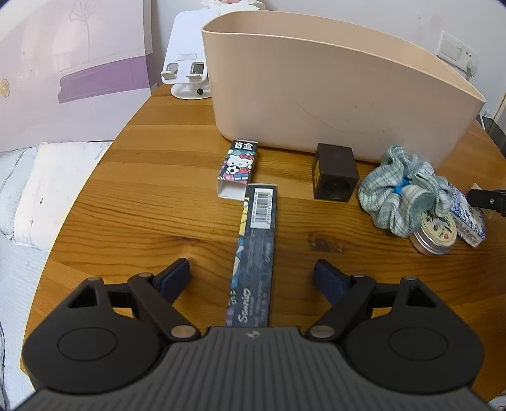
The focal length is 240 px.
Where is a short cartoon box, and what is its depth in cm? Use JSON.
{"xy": [237, 168], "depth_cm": 19.2}
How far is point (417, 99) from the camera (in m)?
0.131
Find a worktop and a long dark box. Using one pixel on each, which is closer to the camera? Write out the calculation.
Worktop: at (142, 195), depth: about 20.7 cm
Long dark box: at (254, 253), depth: about 14.7 cm
Comparison: 14.7 < 20.7
Closer: long dark box
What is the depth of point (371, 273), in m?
0.165
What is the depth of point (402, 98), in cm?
13.4
